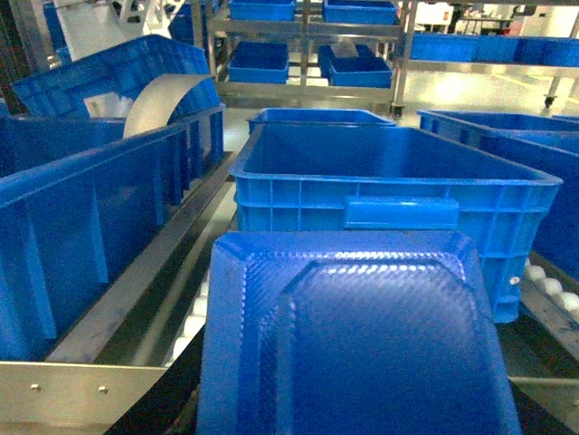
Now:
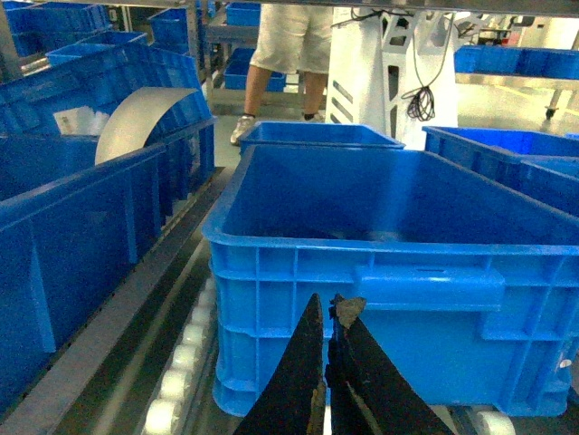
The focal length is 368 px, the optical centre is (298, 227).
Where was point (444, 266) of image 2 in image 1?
[414, 196]
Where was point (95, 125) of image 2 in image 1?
[120, 109]
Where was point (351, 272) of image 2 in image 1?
[342, 200]
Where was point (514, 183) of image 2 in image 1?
[494, 154]
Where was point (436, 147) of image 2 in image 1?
[429, 127]
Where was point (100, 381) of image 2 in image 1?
[146, 301]
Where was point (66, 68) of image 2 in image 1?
[95, 58]
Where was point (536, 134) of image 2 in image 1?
[525, 116]
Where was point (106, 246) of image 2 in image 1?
[140, 205]
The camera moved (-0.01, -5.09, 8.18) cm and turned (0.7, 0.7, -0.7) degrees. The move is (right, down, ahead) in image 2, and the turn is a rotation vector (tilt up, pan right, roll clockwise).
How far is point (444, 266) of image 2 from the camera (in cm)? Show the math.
Same point in image 1: (414, 196)
Lens distortion: small
Corrected for the turn = (414, 196) rotated by (-0.7, -0.7, 0.7) degrees = (409, 202)
Parallax in y = 202 - 266 = -64 px
Pixels from centre = 202 - 227 = -25 px
Depth = (focal length * move down - pixels from centre * move ahead) / parallax = (368 * (-5.09) - (-25) * 8.18) / (-64) = (-1873.12 - (-204.5)) / (-64) = -1668.62 / (-64) = 26.1 cm
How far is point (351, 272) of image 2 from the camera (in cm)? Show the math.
Same point in image 1: (342, 200)
Lens distortion: small
Corrected for the turn = (342, 200) rotated by (-0.7, -0.7, 0.7) degrees = (338, 205)
Parallax in y = 205 - 272 = -67 px
Pixels from centre = 205 - 227 = -22 px
Depth = (focal length * move down - pixels from centre * move ahead) / parallax = (368 * (-5.09) - (-22) * 8.18) / (-67) = (-1873.12 - (-179.96)) / (-67) = -1693.16 / (-67) = 25.3 cm
